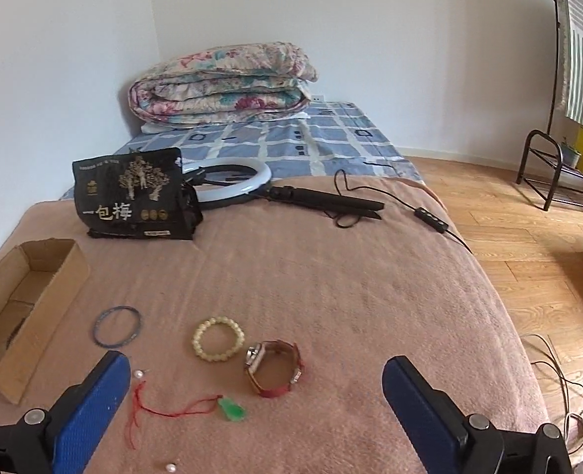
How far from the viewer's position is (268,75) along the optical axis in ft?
3.405

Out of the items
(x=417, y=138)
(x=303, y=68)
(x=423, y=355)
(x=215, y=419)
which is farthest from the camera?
(x=417, y=138)

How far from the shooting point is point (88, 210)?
46.5 centimetres

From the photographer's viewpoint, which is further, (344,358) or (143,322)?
(143,322)

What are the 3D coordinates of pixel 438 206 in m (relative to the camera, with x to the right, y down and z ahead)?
(0.304, -0.068, 0.578)

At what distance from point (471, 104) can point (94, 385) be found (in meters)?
2.024

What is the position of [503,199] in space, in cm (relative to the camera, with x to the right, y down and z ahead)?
(114.2, -22.6, 134.0)

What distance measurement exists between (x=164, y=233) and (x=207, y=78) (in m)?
0.839

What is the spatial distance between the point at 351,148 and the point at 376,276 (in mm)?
577

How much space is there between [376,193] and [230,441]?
1.648ft

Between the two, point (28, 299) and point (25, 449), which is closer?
point (25, 449)

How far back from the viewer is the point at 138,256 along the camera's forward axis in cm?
44.6

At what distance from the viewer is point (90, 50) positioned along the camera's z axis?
0.776 meters

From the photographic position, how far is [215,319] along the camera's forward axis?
33.9 cm

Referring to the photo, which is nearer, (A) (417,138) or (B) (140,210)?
(B) (140,210)

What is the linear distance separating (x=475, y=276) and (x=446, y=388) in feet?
0.694

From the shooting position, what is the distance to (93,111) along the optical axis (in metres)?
0.861

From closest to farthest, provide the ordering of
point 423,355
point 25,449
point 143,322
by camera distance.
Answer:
point 25,449 → point 423,355 → point 143,322

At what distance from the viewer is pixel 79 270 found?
1.232ft

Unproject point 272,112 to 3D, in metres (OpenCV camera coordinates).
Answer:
(-0.065, -0.494, 1.140)

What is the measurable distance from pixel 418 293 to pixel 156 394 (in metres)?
0.335

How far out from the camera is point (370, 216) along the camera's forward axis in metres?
0.517

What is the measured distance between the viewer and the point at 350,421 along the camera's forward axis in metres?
0.241
